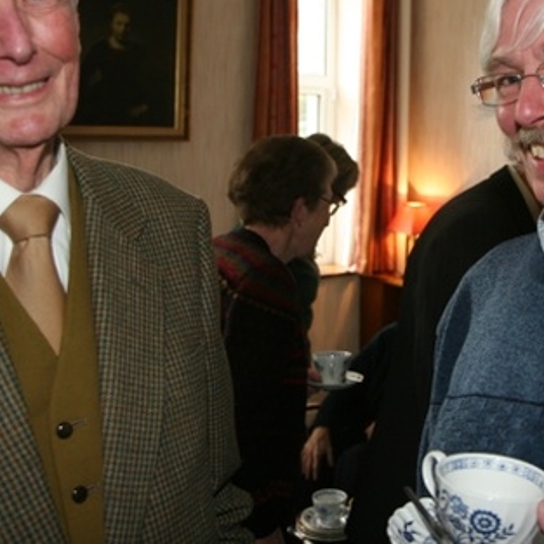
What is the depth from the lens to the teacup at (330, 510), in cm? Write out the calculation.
Opposite edges: (330, 488), (330, 528)
Actual size across the view ~ 11.9 cm
Apparent size = 528 - 488 = 40 px
Focal length ~ 840 px
Depth = focal length * actual size / apparent size = 840 * 11.9 / 40 = 249.9 cm
